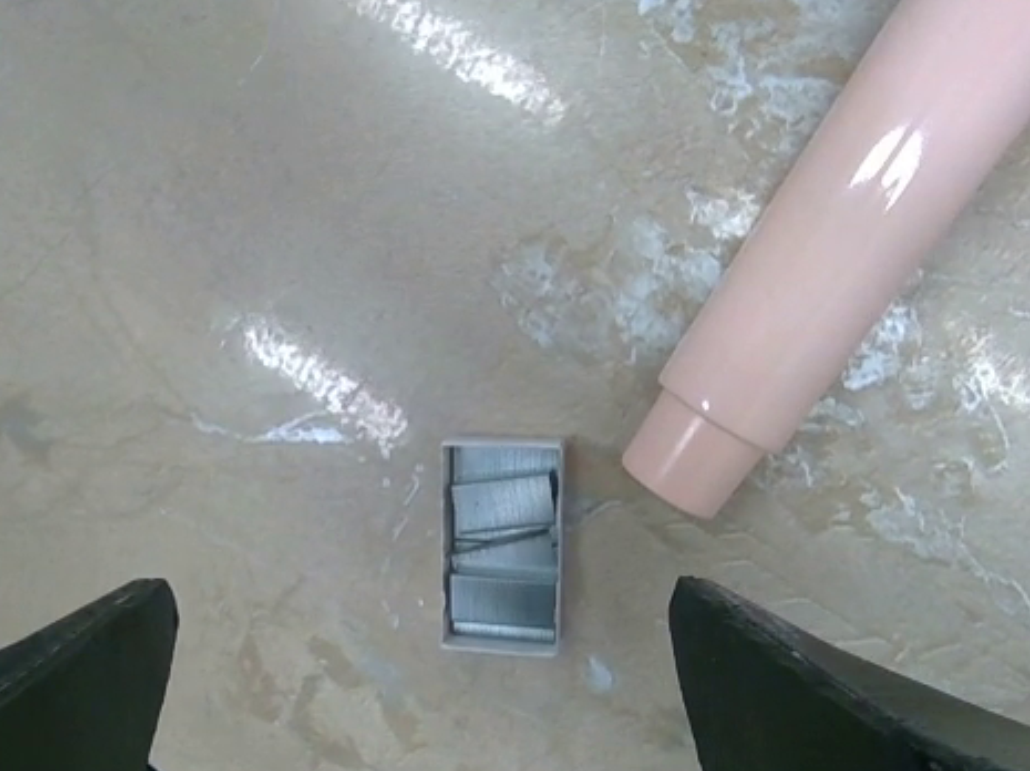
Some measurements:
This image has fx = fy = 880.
How long do you think the small grey tray seen at 501,486 is?
Answer: Approximately 53 millimetres
the small grey tray seen at 501,486 broader than 60 millimetres
Answer: No
The small grey tray seen at 501,486 and the glossy pink plastic tube seen at 989,27: which is further from the camera?
Answer: The small grey tray
